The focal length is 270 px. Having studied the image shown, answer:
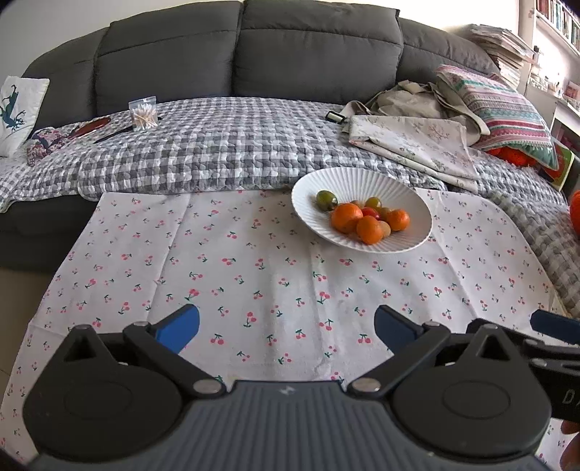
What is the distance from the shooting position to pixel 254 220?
40.4 centimetres

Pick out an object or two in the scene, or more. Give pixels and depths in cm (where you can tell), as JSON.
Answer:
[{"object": "grey sofa", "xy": [253, 54], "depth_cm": 76.2}, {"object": "striped pillow", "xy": [507, 105]}, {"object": "cotton swab box", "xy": [143, 114], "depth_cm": 53.4}, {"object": "small white cushion", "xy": [16, 109]}, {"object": "cherry-print cloth", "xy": [253, 275], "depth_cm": 32.7}, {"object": "white ribbed plate", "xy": [405, 192], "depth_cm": 42.2}]

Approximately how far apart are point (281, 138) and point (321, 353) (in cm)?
39.2

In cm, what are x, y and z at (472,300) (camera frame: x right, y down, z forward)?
(25.3, 7.8, 29.7)

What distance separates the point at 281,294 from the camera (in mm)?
305

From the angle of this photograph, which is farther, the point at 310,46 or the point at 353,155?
the point at 310,46

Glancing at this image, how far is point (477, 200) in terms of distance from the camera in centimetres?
44.5

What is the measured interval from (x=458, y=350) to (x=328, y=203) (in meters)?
0.325

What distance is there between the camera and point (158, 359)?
0.226ft

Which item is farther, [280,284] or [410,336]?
[280,284]

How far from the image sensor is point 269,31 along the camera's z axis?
732 mm

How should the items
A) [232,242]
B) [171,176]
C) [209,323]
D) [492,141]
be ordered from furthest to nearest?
[492,141] > [171,176] > [232,242] > [209,323]

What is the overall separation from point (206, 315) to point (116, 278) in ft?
0.474

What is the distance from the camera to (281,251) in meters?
0.355

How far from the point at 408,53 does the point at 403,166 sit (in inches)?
25.87

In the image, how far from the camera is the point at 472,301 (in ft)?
0.972

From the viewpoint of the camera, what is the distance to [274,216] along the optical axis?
41.2cm

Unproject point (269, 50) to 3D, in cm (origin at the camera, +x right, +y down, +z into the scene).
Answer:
(-5.8, -65.8, 75.2)
